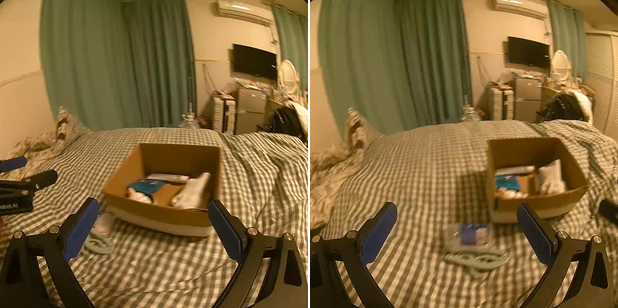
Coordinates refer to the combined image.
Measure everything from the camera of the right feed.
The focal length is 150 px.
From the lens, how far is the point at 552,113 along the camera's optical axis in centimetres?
120.6

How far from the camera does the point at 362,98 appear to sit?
2.808ft

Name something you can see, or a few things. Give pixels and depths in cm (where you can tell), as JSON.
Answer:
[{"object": "purple packet", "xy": [471, 234], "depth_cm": 24.1}, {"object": "blue packet", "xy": [506, 181], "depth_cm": 35.1}, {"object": "wall television", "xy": [529, 52], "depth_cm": 164.3}, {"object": "small fridge", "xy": [527, 98], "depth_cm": 173.8}, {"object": "crumpled patterned blanket", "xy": [315, 180]}, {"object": "checked bedspread", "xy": [420, 170], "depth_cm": 45.2}]

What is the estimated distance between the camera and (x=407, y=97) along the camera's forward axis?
1.875 meters

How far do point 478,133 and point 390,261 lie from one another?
0.533 meters

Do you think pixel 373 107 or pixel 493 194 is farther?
pixel 373 107

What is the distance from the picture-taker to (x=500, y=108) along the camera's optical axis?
1775 millimetres

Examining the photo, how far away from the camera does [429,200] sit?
0.369m

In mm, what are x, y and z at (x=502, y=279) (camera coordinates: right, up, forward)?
(78, -237, 193)

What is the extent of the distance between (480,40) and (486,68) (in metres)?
0.461

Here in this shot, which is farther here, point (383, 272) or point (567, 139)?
point (567, 139)

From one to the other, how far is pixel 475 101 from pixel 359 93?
1691 mm

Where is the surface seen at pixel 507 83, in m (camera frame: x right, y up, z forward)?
(0.634, 1.016, 1.875)

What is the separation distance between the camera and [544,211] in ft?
0.816

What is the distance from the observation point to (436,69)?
6.231ft

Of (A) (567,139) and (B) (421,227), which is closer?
(B) (421,227)

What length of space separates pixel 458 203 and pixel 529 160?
241 millimetres

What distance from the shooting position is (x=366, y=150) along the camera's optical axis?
58.1cm
